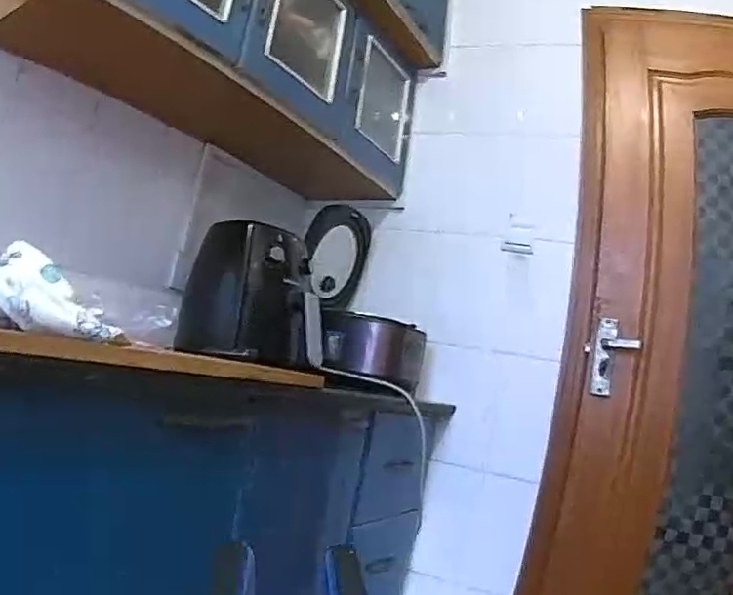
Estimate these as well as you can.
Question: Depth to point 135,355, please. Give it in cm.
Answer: 58.9 centimetres

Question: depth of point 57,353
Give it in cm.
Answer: 50.1 centimetres

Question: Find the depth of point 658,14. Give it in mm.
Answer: 1432 millimetres

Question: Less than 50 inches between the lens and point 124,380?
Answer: yes

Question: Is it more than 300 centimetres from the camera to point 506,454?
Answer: no

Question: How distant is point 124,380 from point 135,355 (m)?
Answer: 0.042 metres

